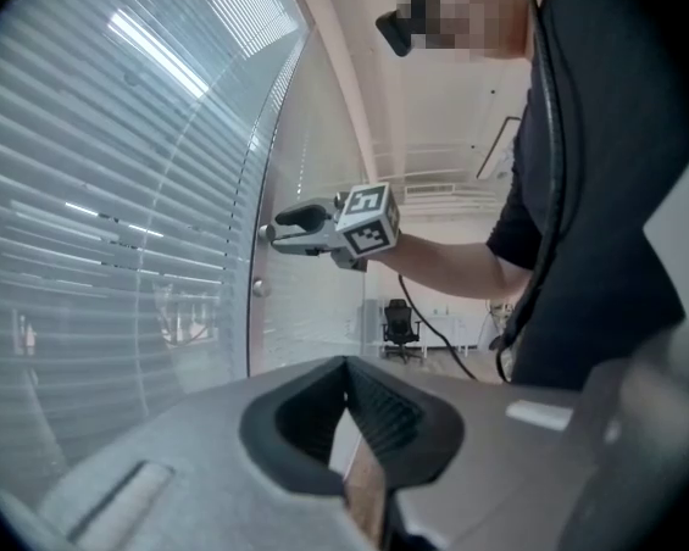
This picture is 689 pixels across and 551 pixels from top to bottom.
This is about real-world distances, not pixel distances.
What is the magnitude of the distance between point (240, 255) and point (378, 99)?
2665mm

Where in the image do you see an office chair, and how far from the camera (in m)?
(399, 319), 2.991 m

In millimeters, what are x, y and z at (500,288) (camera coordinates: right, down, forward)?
(300, 27, 298)

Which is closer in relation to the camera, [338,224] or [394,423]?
[394,423]

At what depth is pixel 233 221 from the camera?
27.3cm

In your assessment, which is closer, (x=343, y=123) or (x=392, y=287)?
(x=343, y=123)

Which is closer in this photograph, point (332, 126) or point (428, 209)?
point (332, 126)

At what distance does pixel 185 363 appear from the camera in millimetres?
186

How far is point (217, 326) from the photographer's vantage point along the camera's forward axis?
0.243 metres

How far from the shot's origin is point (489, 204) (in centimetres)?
300.1

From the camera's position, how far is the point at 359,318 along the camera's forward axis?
119.9cm

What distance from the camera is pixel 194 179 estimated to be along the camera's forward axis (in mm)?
194

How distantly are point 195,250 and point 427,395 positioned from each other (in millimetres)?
292

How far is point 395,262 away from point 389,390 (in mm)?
249

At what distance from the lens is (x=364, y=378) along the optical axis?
0.291 feet

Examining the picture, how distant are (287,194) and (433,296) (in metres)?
3.224

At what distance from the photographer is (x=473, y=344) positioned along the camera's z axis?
2908mm

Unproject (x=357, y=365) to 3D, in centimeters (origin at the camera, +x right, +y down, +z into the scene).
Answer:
(0.8, 5.0, 9.7)
